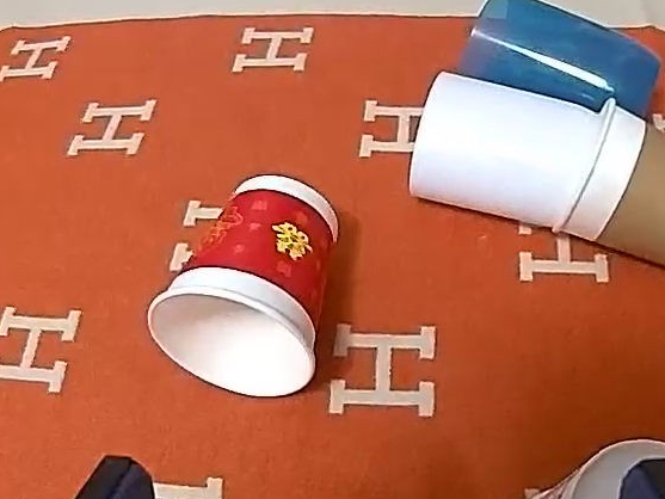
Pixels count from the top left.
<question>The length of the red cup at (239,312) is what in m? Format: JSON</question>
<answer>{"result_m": 0.098}</answer>
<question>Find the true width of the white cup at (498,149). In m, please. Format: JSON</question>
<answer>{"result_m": 0.086}</answer>
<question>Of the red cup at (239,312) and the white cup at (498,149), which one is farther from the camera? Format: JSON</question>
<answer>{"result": "white cup"}</answer>
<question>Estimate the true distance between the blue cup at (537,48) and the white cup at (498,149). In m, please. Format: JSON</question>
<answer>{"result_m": 0.081}</answer>
